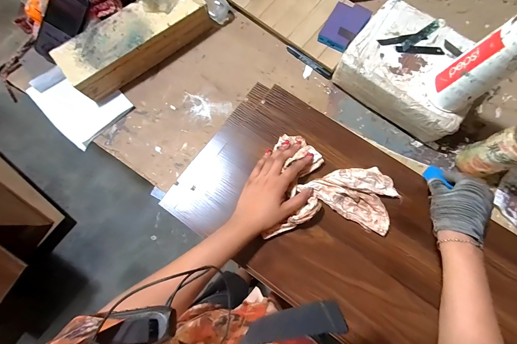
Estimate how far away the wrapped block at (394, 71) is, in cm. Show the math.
Edges: (355, 36), (469, 109)
Physical size: about 30.4 cm
Size in pixels = sqrt((469 - 355)^2 + (109 - 36)^2) = 135 px
Focal length: about 260 px
Depth = focal length * physical size / size in pixels = 260 * 30.4 / 135 = 58.5 cm
